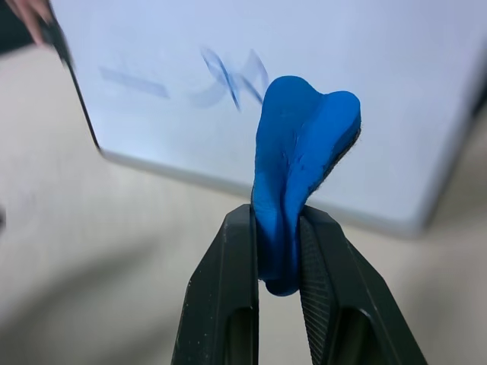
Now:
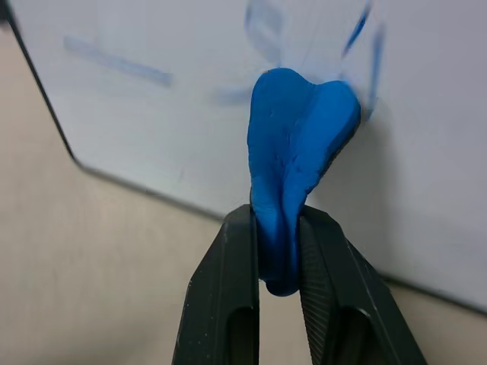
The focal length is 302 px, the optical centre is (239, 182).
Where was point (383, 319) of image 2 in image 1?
on the gripper
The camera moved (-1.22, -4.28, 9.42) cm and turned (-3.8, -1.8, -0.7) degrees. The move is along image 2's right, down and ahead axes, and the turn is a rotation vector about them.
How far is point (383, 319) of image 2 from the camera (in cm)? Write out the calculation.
Match in image 1: it moves with the camera, so can't triangulate
Estimated depth: about 5.7 cm
